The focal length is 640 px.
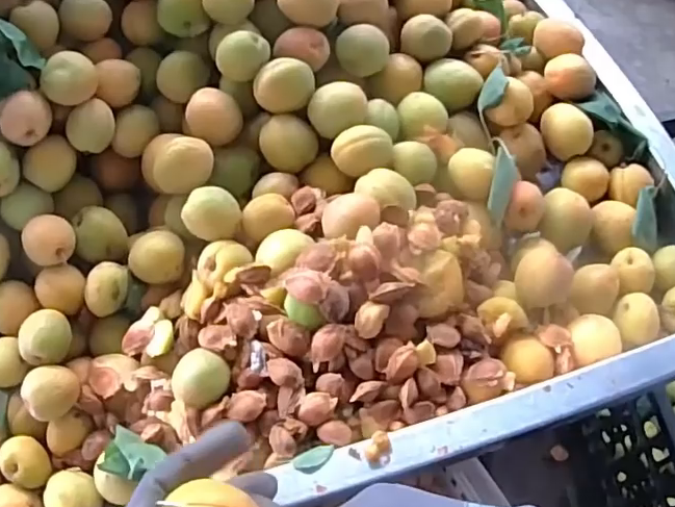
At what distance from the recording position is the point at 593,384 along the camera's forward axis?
0.37 metres

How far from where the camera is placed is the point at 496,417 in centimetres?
36.1

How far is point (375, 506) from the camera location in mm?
290

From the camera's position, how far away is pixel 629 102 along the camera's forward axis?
1.623ft

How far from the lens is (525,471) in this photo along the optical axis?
2.564ft

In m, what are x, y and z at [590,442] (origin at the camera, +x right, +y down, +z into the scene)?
(0.335, 0.233, 0.763)

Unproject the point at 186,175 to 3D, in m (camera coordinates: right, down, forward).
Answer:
(-0.101, -0.055, 0.426)

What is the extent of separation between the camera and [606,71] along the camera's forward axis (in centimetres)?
51.1

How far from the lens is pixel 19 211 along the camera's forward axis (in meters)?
0.43

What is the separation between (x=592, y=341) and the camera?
0.40 m

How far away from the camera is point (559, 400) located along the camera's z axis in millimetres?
365
